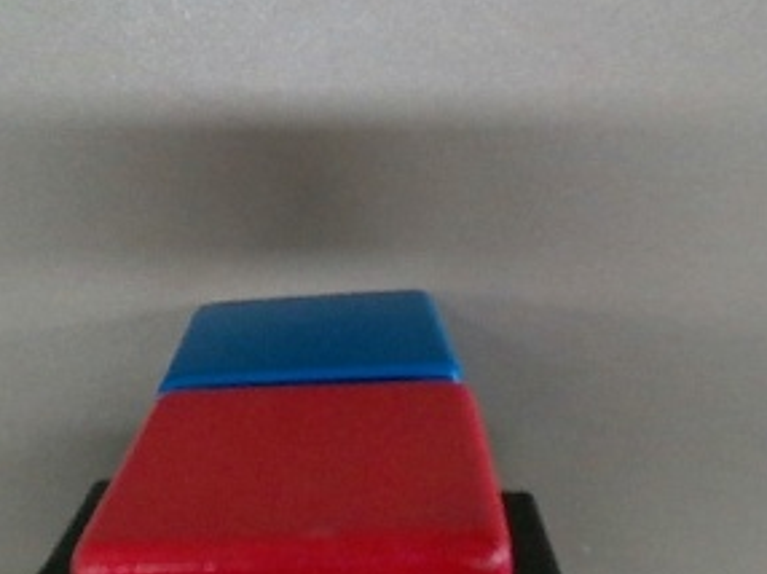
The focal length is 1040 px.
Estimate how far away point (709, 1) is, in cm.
21.0
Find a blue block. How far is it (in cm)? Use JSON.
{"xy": [387, 333], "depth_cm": 18.8}
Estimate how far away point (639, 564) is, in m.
0.225
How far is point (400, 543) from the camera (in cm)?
12.1
